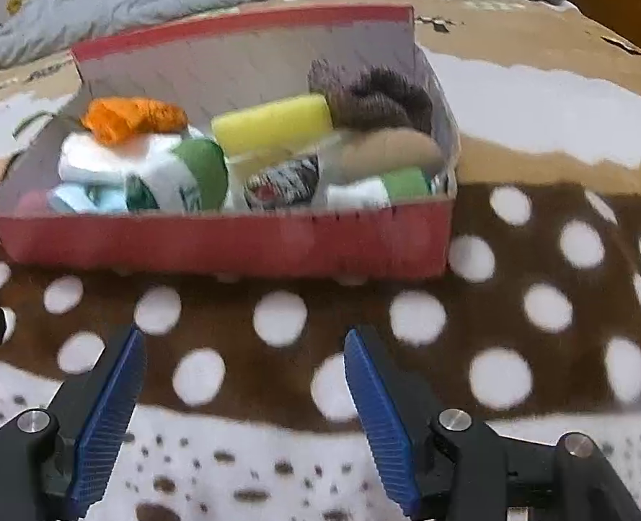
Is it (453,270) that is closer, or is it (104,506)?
(104,506)

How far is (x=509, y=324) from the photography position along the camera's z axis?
19.1cm

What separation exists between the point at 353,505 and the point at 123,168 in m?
0.220

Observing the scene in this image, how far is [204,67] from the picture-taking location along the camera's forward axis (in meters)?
0.311

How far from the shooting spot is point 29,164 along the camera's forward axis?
265 mm

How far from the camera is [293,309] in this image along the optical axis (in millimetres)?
215

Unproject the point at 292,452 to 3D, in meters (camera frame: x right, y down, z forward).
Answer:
(-0.009, 0.075, 0.162)

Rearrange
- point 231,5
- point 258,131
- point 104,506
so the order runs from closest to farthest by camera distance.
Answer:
point 104,506 < point 258,131 < point 231,5

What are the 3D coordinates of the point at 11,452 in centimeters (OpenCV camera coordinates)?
(-5.2, 3.5, 5.8)

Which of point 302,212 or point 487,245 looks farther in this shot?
point 487,245

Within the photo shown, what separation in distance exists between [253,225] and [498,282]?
0.124 metres

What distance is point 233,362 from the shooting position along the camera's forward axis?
0.195 m

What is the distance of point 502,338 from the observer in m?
0.186

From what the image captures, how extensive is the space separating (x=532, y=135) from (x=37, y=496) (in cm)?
36.0

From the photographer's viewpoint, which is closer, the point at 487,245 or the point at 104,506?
the point at 104,506

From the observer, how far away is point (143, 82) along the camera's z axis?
320 mm

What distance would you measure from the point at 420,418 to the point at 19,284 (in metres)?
0.258

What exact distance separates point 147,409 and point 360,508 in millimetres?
100

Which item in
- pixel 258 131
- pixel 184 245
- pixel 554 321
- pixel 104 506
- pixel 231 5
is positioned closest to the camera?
pixel 104 506

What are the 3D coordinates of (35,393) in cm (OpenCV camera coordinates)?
(-13.6, 6.9, 17.8)

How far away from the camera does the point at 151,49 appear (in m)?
0.297

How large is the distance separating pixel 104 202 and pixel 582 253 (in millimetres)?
275

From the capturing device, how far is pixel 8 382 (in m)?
0.182
